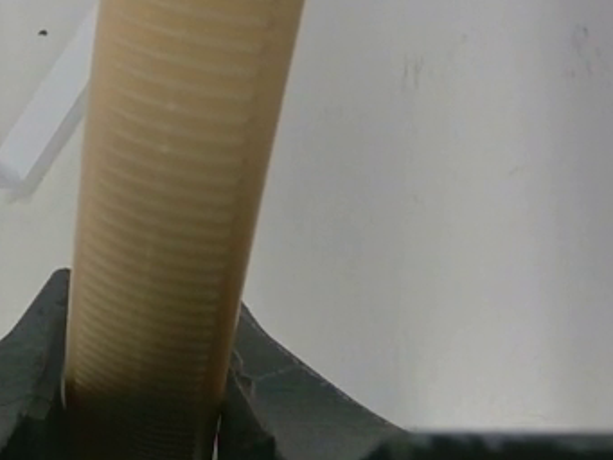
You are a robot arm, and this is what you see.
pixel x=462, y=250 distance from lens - 462 mm
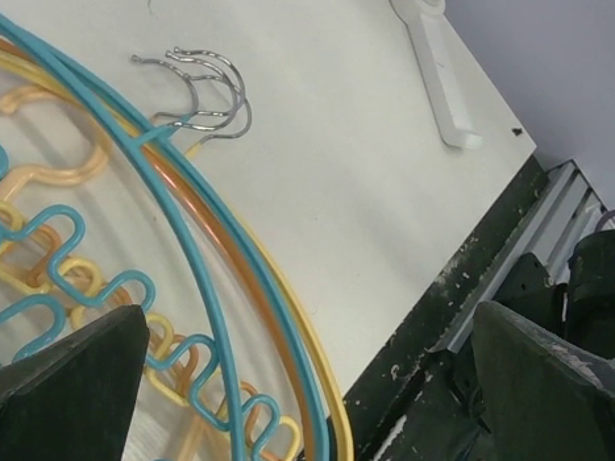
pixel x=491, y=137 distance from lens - 631 mm
